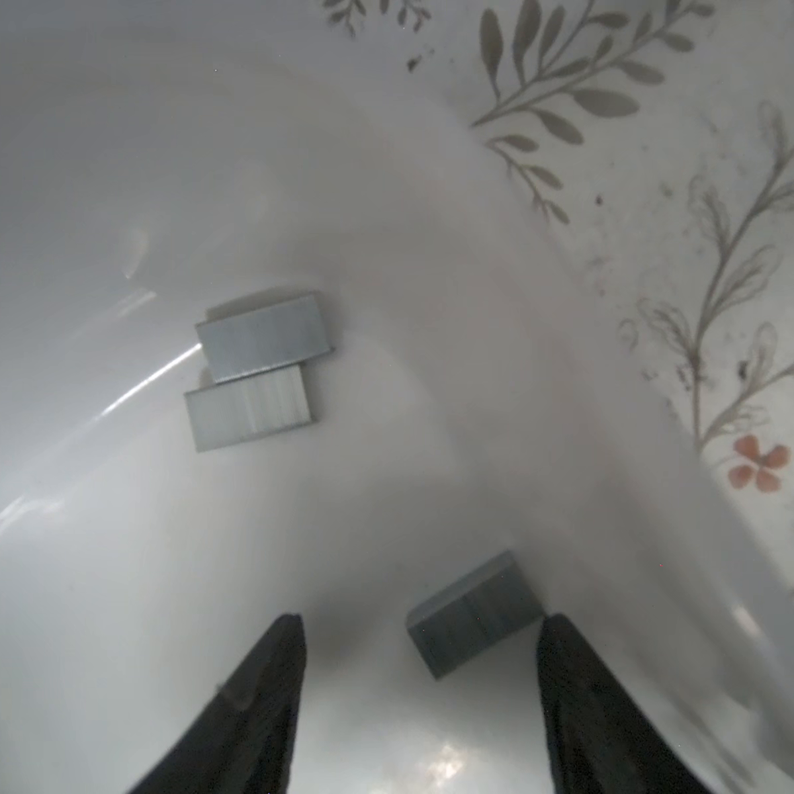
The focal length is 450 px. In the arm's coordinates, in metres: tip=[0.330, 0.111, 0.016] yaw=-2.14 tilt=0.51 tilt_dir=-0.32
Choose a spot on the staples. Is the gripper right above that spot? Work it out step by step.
Staples: at (473, 613)
Spot straight below the gripper: (420, 629)
Error right in the image ≈ 0.012 m
Error up in the image ≈ 0.004 m
Image right, in the arm's axes = (cos(yaw), sin(yaw)) = (cos(-2.14), sin(-2.14)) = (-0.539, -0.842)
Image up, in the arm's axes = (-sin(yaw), cos(yaw)) = (0.842, -0.539)
Move = error right × image right + error up × image up = 0.012 × (-0.539, -0.842) + 0.004 × (0.842, -0.539) = (-0.003, -0.012) m
Target = tip + move = (0.330, 0.111) + (-0.003, -0.012) = (0.327, 0.099) m
Length of the move = √((-0.003)² + (-0.012)²) = 0.012 m
Lined up (within 0.02 m)? 0.012 < 0.02, so yes
